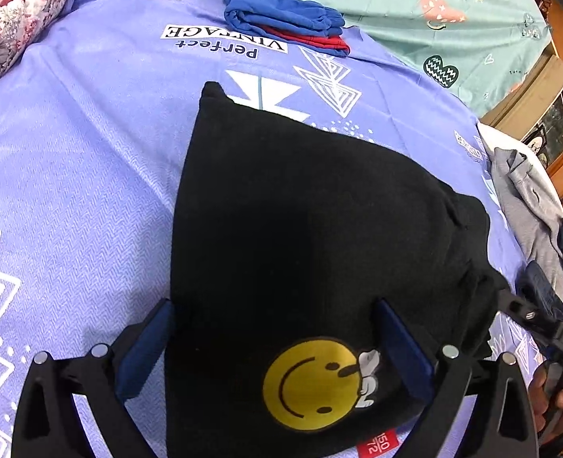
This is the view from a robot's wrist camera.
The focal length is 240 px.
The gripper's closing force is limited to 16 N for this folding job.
Q1. Where along the depth axis is the surface at (354, 303), counting from the camera?
A1. 11.2 cm

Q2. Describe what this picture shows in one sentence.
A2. Gripper jaws reach over a black garment with a yellow smiley face, which lies on a purple-blue patterned sheet with other folded clothes behind it.

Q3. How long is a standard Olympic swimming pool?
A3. 50 metres

Q4. I want to know how far the lilac sheet seen at (68, 184) is from the point seen at (305, 264).
A4. 16.7 cm

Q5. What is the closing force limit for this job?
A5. 16 N

Q6. How far apart are the surface at (354, 303) and the surface at (183, 190) in real space, point to point?
A6. 10.6 cm

Q7. How far is the surface at (240, 315) from where the picture was taken?
A7. 10.4 cm

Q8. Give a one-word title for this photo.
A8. Laundry

